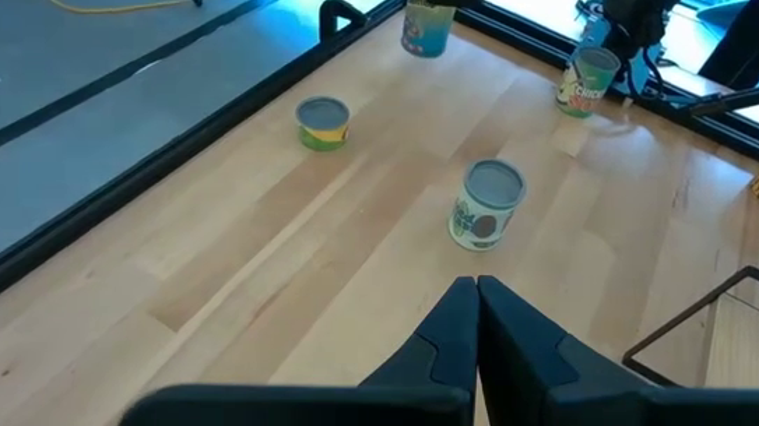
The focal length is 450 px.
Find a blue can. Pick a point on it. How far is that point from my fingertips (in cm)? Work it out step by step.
Where the fingertips would meet: pixel (470, 296), depth ≈ 11.0 cm
Blue can: pixel (429, 17), depth ≈ 59.7 cm
Forward = object depth − fingertip depth = 59.7 − 11.0 = 48.7 cm
Right of the fingertips ≈ -0.9 cm
Down from the fingertips ≈ -28.4 cm
Distance = √(forward² + right² + down²) = √(48.7² + (-0.9)² + (-28.4)²) = 56.4 cm
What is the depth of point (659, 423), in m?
0.035
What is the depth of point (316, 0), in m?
2.399
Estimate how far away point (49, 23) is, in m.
1.939
